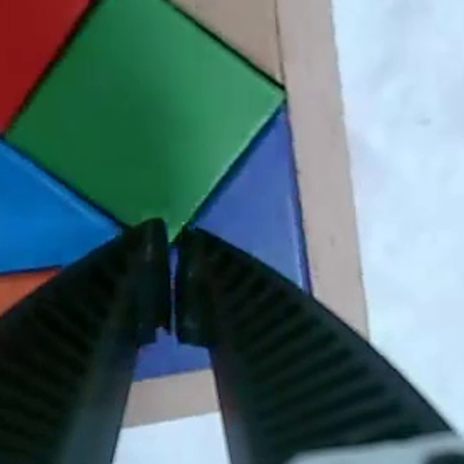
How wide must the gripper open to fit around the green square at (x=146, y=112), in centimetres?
3 cm.
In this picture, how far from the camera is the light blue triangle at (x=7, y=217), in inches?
5 in.
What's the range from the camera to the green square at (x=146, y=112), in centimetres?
13 cm.
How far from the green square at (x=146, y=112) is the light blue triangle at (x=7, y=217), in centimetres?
3 cm.
